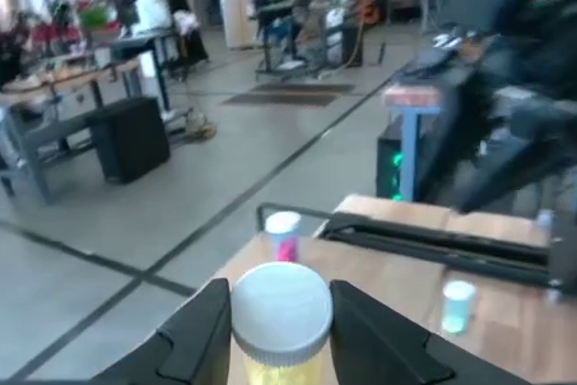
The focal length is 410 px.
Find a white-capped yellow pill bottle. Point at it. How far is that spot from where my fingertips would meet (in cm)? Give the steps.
Where the fingertips would meet: pixel (286, 301), depth ≈ 11.0 cm
White-capped yellow pill bottle: pixel (280, 293), depth ≈ 10.4 cm
Forward = object depth - fingertip depth = 10.4 - 11.0 = -0.6 cm
Right of the fingertips ≈ -0.2 cm
Down from the fingertips ≈ -0.3 cm
Total distance = √(forward² + right² + down²) = √((-0.6)² + (-0.2)² + (-0.3)²) = 0.7 cm
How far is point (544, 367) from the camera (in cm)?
43.5
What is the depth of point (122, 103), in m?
3.336
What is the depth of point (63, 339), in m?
1.851
